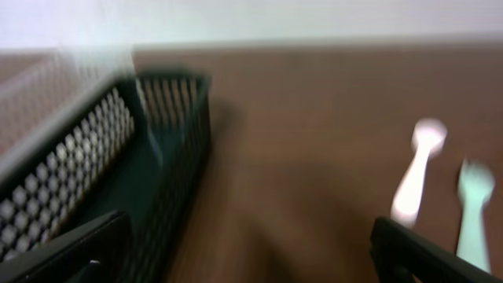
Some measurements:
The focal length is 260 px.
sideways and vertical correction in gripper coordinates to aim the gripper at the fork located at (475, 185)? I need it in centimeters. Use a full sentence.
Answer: In the gripper frame, pointing the fingers straight at the fork located at (475, 185) calls for a shift of 23.1 cm to the right and 7.8 cm down.
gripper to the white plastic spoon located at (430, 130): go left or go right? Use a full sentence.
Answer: To grasp the white plastic spoon located at (430, 130), the jaws have to slide right.
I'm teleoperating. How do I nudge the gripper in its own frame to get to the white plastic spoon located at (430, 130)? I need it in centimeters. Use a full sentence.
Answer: In gripper coordinates, the offset from the fingertips to the white plastic spoon located at (430, 130) is 23.1 cm to the right, 5.2 cm down and 23.0 cm forward.
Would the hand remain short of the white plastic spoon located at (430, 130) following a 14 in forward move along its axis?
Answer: Nope.
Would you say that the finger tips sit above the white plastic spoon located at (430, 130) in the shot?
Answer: Nope.
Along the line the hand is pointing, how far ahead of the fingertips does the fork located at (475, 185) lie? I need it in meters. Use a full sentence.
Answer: Ignoring sideways offset, the fork located at (475, 185) is ahead of the fingertips along the gripper's axis by 0.146 m.
